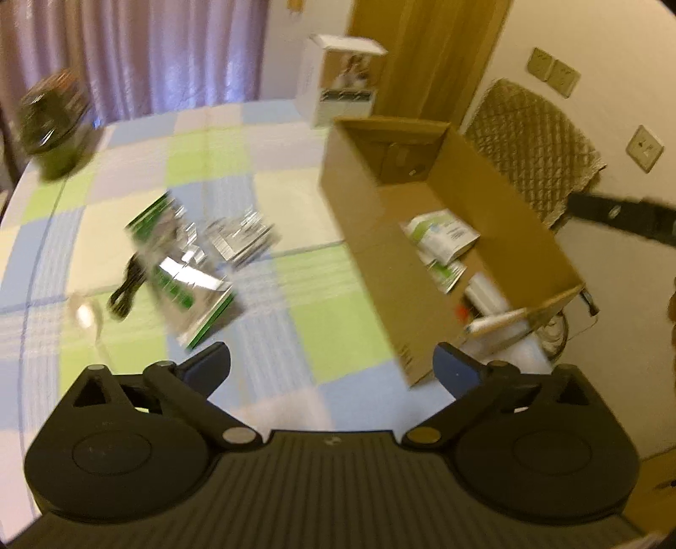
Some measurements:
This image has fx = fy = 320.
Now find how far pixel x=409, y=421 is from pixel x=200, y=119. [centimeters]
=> 65.7 centimeters
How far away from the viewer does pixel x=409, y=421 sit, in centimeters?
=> 29.6 centimeters
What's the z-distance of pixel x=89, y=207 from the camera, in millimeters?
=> 382 millimeters
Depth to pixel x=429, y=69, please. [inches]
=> 28.8 inches
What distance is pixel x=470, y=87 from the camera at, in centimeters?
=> 82.5 centimeters
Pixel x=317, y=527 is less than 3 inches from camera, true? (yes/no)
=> yes
